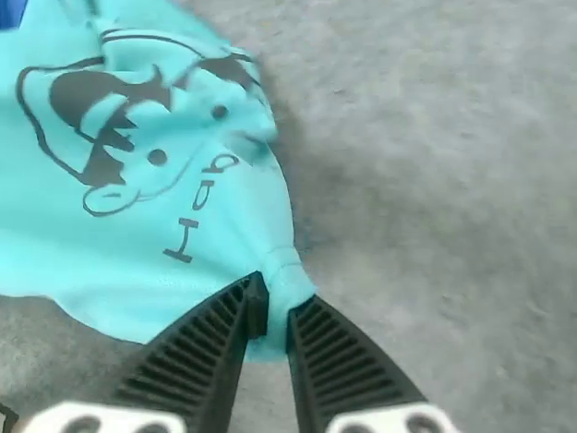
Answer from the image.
Check: point (420, 352) nearer than 50 cm to camera? (Y/N)
Y
Does the camera see point (187, 390) at a greater distance than point (8, 379)? (Y/N)
N
Camera-wise, point (202, 377) or point (251, 40), which is closer?
point (202, 377)
Let me know the depth of point (430, 126). Roughly is fine.
25 cm
Point (91, 345) — depth? Roughly is fine.
26 cm
